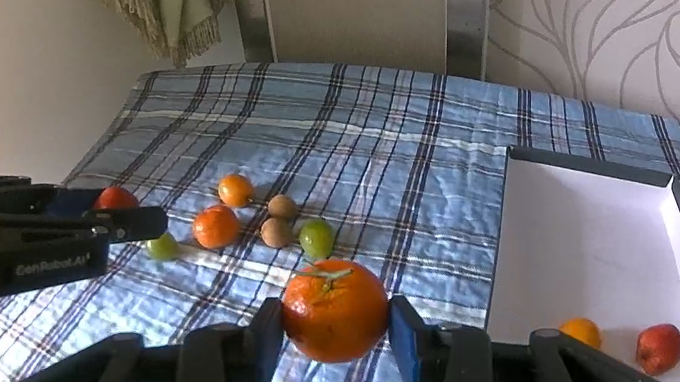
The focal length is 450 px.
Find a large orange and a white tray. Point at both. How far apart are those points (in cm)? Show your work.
Large orange: pixel (215, 225), depth ~ 36.7 cm
White tray: pixel (600, 242), depth ~ 33.5 cm
Offset across the image ~ 32.5 cm
Depth offset = 36.7 - 33.5 = 3.2 cm
Distance = sqrt(offset across the image**2 + depth offset**2) = sqrt(32.5**2 + 3.2**2) = 32.7 cm
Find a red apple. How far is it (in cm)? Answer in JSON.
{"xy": [661, 343], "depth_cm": 22.0}
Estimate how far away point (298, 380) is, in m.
0.268
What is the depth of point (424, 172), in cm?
44.0
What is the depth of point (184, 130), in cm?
55.4
